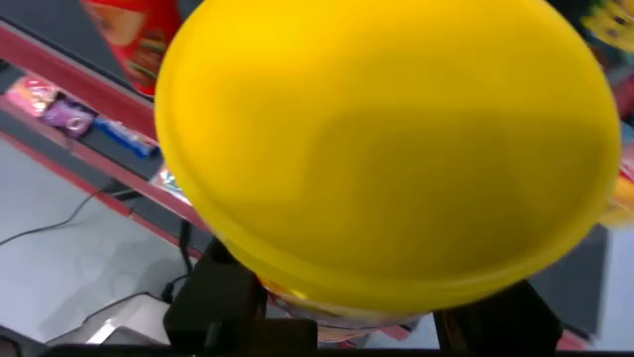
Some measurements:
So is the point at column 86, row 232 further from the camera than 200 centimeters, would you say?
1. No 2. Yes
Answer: 1
